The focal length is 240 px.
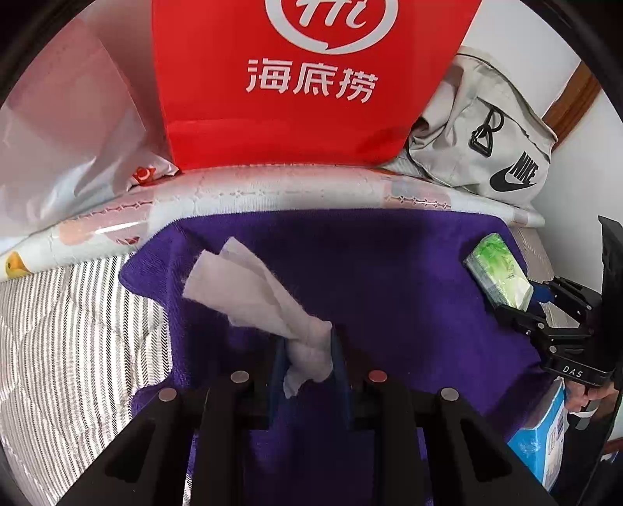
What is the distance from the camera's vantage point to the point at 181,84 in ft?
0.36

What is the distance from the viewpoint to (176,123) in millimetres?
138

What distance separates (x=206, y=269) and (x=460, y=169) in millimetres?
271

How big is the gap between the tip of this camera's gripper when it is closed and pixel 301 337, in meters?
0.02

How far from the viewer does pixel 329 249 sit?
16.0 cm

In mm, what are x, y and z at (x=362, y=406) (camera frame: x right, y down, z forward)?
(18, 45, 68)

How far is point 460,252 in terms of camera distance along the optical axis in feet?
0.65

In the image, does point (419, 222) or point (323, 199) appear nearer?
point (323, 199)

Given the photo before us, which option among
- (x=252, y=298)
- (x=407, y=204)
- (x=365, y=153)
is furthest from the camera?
(x=365, y=153)

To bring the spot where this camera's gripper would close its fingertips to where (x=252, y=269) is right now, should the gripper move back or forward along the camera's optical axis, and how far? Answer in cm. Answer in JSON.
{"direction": "back", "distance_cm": 2.0}

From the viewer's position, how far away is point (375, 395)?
7.1cm

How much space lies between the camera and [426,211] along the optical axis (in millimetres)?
174

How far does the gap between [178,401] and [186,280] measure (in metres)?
0.06

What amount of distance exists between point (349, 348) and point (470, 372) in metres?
0.15

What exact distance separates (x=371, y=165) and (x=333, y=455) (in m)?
0.25

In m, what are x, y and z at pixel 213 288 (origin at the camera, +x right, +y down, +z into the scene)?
(-0.044, 0.009, 0.106)

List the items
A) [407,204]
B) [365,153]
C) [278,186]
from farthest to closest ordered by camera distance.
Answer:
[365,153] → [407,204] → [278,186]

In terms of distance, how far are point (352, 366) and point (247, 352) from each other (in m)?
0.07

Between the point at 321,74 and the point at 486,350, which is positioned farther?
the point at 486,350

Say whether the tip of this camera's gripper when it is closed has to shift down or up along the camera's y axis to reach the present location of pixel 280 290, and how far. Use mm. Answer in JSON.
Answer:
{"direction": "up", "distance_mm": 25}

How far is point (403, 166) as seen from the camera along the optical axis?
259mm

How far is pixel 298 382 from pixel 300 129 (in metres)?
0.18

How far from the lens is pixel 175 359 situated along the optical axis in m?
0.09

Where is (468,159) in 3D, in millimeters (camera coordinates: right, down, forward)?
(179, -123, 202)

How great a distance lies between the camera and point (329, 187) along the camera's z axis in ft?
0.52

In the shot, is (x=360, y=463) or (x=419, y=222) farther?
(x=419, y=222)

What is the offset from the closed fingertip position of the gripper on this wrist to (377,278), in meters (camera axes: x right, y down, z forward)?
(0.051, -0.028, 0.040)
